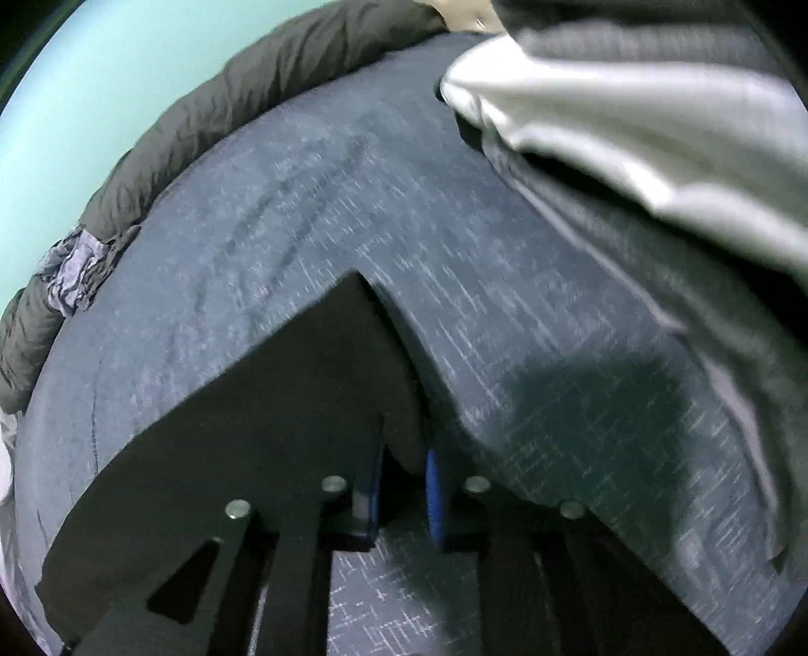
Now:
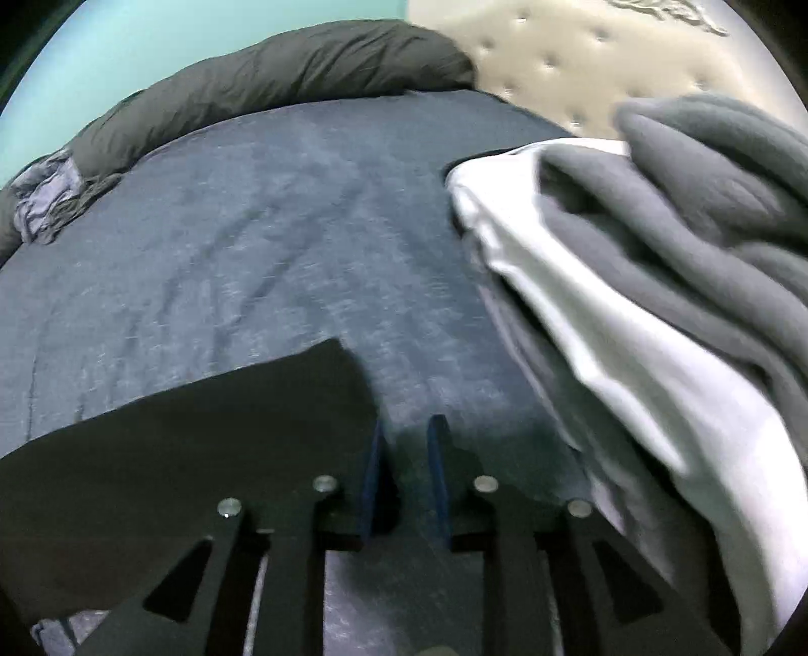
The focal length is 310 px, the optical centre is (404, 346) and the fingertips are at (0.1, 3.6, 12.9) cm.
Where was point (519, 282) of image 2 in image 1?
[541, 140]
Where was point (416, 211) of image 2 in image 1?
[425, 139]
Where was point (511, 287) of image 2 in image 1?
[538, 156]
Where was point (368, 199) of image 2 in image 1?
[374, 146]
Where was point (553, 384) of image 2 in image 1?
[628, 251]
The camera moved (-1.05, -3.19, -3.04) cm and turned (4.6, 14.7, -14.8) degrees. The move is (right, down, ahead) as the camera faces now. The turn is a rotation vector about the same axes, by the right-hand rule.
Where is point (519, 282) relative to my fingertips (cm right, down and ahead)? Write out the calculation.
In image 1: (541, 140)
Lens distortion: too large to triangulate
Depth by eye: about 15.4 cm
Right of the camera: about 6.1 cm
Down from the camera: about -3.4 cm
From the fingertips = (right, down, depth) - fingertips = (6.1, -3.4, 15.4) - (0.1, 3.6, 12.9) = (6.0, -7.0, 2.5) cm
Between the fingers? no
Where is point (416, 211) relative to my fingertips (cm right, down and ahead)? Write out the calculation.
In image 1: (425, 139)
Lens distortion: too large to triangulate
Depth by eye: about 28.9 cm
Right of the camera: about 1.2 cm
Down from the camera: about -13.5 cm
From the fingertips = (right, down, depth) - fingertips = (1.2, -13.5, 28.9) - (0.1, 3.6, 12.9) = (1.1, -17.1, 16.0) cm
Between the fingers? no
